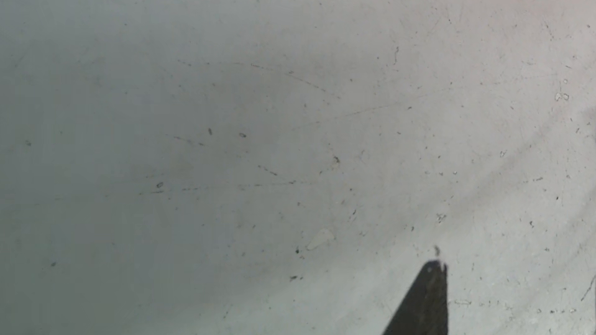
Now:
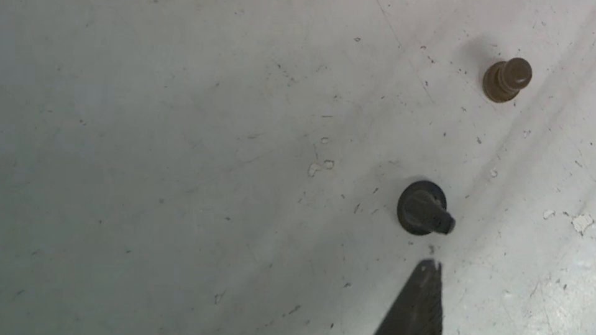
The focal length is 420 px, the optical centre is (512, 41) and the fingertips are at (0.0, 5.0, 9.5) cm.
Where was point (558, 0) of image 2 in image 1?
out of view
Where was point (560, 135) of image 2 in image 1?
out of view
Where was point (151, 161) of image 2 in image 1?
[479, 57]
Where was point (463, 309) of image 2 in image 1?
out of view
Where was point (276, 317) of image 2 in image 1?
[529, 179]
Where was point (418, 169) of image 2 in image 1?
out of view
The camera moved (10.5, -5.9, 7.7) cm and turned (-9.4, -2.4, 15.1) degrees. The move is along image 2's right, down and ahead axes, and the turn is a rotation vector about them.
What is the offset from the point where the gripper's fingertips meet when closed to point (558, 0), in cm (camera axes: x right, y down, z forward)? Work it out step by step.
Match in image 1: out of view, so can't triangulate
Depth by eye ≈ 19.2 cm
Right of the camera ≈ 2.1 cm
Down from the camera ≈ -1.7 cm
From the fingertips = (right, down, depth) - fingertips = (2.1, -1.7, 19.2) - (0.0, 5.0, 9.5) = (2.1, -6.7, 9.7) cm
Is that point where the fingertips would close? no
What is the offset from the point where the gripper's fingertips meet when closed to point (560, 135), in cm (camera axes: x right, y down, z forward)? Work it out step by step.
Match in image 1: out of view, so can't triangulate
Depth by eye ≈ 17.9 cm
Right of the camera ≈ 2.1 cm
Down from the camera ≈ 3.8 cm
From the fingertips = (right, down, depth) - fingertips = (2.1, 3.8, 17.9) - (0.0, 5.0, 9.5) = (2.1, -1.2, 8.4) cm
Is that point where the fingertips would close? no
